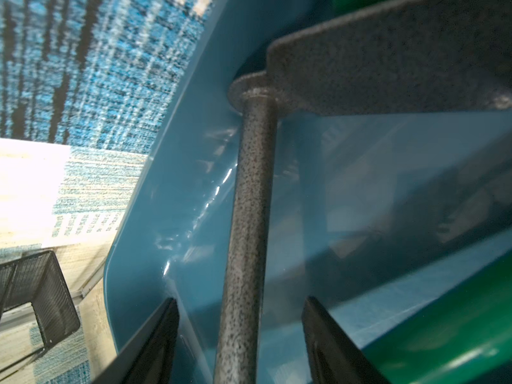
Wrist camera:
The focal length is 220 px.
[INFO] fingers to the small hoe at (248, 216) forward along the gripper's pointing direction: 1.4 in
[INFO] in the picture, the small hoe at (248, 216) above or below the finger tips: above
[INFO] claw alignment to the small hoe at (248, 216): right by 0.1 in / up by 1.0 in
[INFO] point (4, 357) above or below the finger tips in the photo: below
